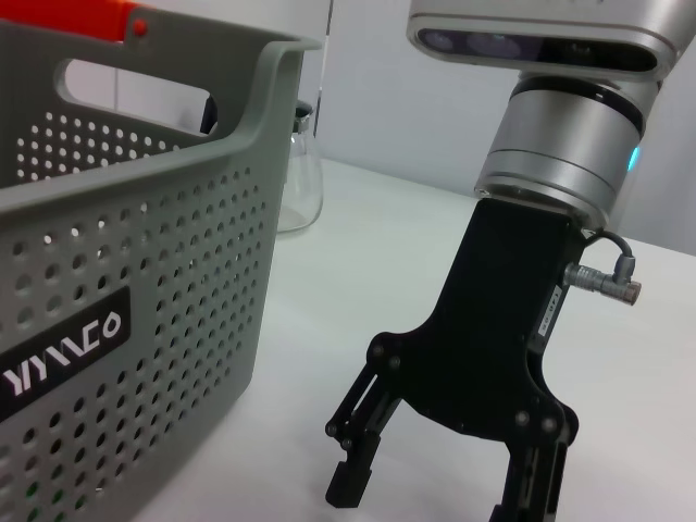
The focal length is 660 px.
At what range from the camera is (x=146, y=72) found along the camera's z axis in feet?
1.241

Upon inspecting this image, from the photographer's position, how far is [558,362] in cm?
46.2

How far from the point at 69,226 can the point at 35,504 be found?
3.58 inches

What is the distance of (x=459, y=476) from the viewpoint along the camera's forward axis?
1.094 feet

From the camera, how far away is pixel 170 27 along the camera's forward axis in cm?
36.4

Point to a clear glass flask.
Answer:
(299, 175)

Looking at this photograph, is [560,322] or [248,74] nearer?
[248,74]

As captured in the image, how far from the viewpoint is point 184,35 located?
0.362 m

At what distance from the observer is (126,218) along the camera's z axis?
217 mm

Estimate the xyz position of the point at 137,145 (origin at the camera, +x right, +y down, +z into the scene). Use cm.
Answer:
(-12.0, -7.1, 39.4)

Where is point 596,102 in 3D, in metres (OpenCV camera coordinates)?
(0.090, -0.058, 0.236)

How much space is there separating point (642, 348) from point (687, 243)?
0.425m

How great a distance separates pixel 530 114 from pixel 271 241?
5.73 inches

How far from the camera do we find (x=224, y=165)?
0.264 meters

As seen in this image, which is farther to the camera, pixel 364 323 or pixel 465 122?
pixel 465 122

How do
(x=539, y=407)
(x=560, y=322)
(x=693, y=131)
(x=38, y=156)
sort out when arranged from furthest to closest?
(x=693, y=131) > (x=560, y=322) > (x=38, y=156) > (x=539, y=407)

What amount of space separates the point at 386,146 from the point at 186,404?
64.9 centimetres

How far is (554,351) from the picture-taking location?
1.567ft
